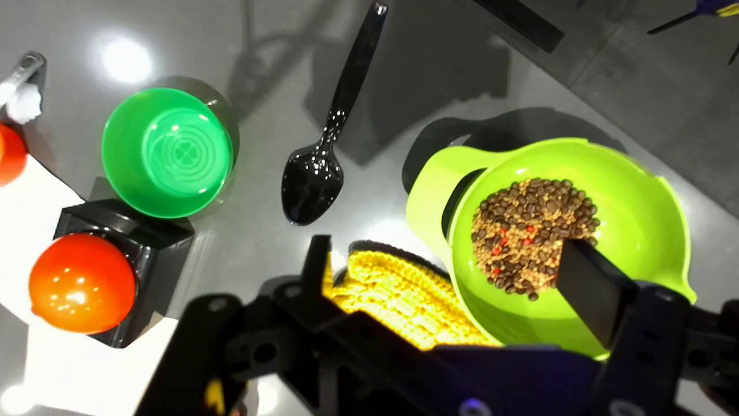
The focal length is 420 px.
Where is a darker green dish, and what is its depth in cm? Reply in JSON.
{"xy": [185, 153], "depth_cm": 43.5}
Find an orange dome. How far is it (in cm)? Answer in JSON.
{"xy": [83, 283], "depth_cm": 34.4}
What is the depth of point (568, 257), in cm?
15.4
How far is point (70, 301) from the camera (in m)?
0.34
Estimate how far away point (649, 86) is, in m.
1.25
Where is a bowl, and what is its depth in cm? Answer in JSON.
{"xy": [640, 214], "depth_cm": 39.7}
